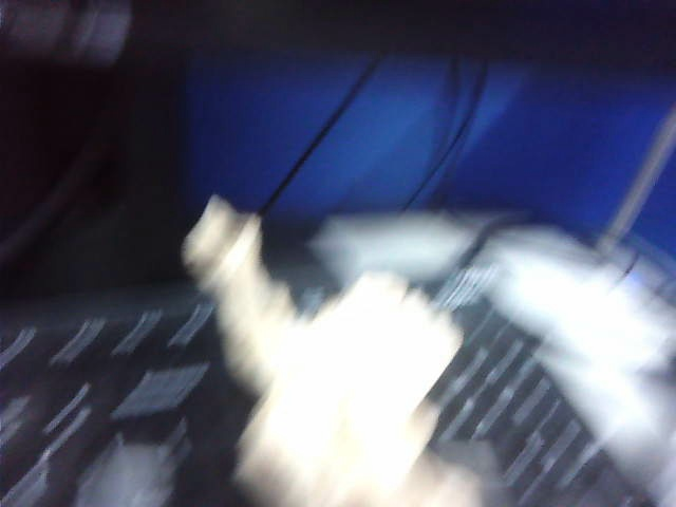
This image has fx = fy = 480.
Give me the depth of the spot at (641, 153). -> 50.2 cm.
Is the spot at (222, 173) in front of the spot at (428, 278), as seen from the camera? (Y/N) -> N.
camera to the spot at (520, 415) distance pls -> 19.3 cm.
